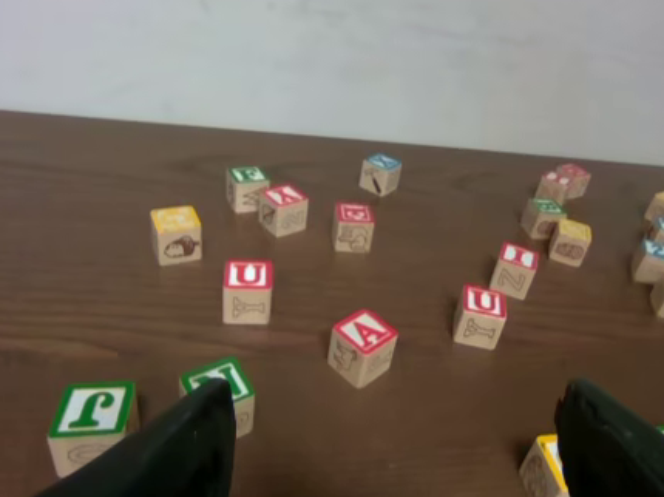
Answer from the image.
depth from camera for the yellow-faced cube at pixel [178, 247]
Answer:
363mm or so.
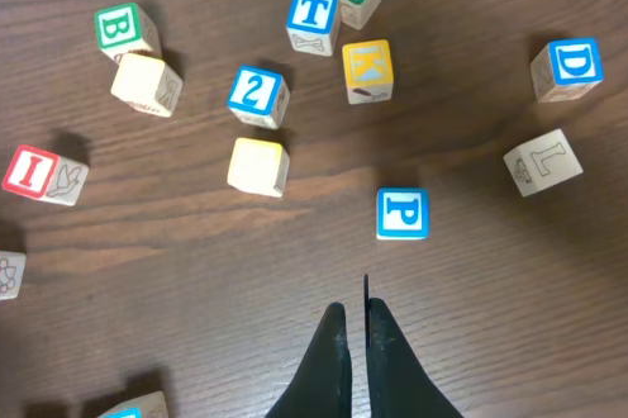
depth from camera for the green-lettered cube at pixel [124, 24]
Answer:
277mm or so.
